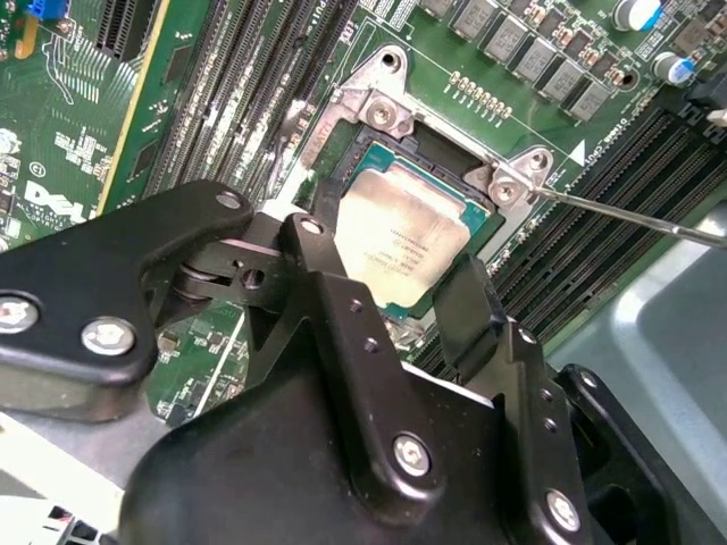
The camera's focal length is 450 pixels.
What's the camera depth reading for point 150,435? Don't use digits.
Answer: Six centimetres.
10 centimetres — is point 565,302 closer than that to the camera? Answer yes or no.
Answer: No.
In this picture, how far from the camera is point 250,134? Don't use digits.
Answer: Fourteen centimetres.
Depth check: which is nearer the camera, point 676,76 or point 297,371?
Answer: Point 297,371.
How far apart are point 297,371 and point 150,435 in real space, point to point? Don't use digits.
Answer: Two centimetres.
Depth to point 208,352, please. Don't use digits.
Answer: Nineteen centimetres.
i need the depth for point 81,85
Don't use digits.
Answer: Thirteen centimetres.
